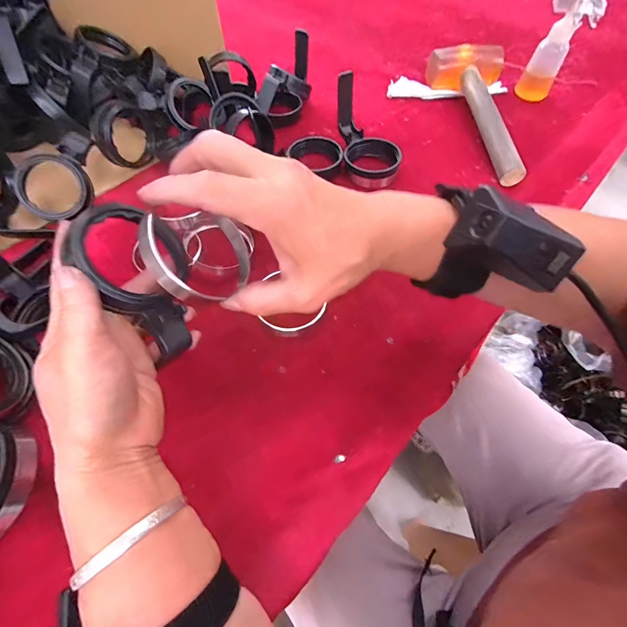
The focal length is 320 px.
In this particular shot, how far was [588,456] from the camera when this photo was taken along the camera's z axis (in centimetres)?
34.9

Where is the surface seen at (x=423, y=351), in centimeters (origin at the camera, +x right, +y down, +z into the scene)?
(10.3, 3.6, 30.5)

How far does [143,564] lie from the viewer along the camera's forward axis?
0.162m

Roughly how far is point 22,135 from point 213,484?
1.637 feet

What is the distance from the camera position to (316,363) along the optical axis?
29.2 centimetres

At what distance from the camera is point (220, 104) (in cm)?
40.9

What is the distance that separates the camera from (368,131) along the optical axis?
475 mm

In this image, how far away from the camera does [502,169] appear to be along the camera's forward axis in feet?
1.351

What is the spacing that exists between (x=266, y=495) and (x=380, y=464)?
3.58 inches

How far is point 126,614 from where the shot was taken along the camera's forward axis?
15.2cm

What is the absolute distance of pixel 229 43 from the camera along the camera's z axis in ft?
2.246

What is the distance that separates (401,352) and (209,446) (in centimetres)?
18.3

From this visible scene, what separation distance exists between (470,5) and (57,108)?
3.077 ft

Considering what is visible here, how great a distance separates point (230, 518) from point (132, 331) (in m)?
0.145

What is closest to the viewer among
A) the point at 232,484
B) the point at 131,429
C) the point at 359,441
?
the point at 131,429

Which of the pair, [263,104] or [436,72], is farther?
[436,72]

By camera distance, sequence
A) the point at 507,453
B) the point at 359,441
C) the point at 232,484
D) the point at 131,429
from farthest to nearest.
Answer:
the point at 507,453, the point at 359,441, the point at 232,484, the point at 131,429

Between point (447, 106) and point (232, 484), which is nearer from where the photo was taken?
point (232, 484)

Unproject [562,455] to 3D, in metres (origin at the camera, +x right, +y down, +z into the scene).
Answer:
(0.273, 0.155, 0.356)

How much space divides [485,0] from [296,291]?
1.056 m

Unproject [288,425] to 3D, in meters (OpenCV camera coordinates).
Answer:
(-0.021, 0.093, 0.269)

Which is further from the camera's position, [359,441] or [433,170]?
[433,170]

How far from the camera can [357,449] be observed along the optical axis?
0.856 ft
